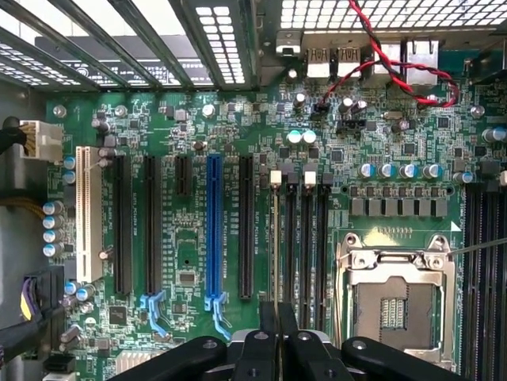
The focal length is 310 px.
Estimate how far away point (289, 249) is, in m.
0.20
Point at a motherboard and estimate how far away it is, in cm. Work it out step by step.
Position in the image: (200, 206)
Edge pixels: (47, 234), (465, 222)
Span in pixels = √((465 - 47)² + (234 - 222)²) = 418 px
True span ≈ 27.0 cm
Depth = focal length × true span / span in pixels = 310 × 27.0 / 418 = 20.0 cm
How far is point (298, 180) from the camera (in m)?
0.20
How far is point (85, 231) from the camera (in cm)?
19.5
